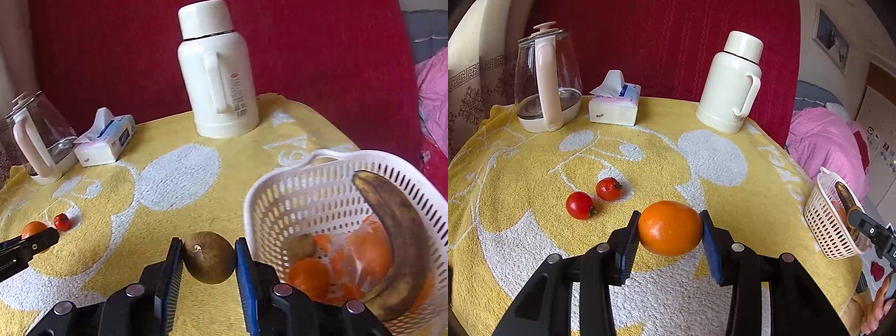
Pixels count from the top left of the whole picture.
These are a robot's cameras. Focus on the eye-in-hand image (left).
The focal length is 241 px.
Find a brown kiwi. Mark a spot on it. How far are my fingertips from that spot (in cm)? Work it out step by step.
Where the fingertips would meet: at (208, 252), depth ≈ 12.9 cm
Brown kiwi: at (209, 258), depth ≈ 11.2 cm
Ahead = object depth − fingertip depth = 11.2 − 12.9 = -1.7 cm
Right of the fingertips ≈ 0.1 cm
Down from the fingertips ≈ -0.2 cm
Distance = √(ahead² + right² + down²) = √((-1.7)² + 0.1² + (-0.2)²) = 1.7 cm
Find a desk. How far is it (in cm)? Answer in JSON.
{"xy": [170, 179], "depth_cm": 34.7}
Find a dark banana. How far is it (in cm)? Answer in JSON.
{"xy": [400, 242], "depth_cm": 11.9}
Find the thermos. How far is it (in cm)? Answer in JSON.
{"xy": [217, 74], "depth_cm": 32.6}
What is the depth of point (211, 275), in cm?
11.1
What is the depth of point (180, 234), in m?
0.267
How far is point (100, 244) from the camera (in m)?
0.280
